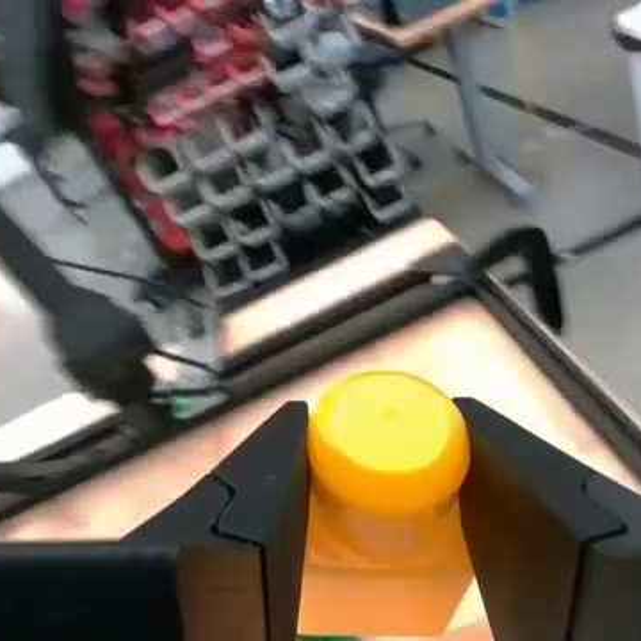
Q1. How far must the fingertips go to be at the yellow brick @ [385, 437]? Measure in centimeters.
A1. About 2.4 cm.

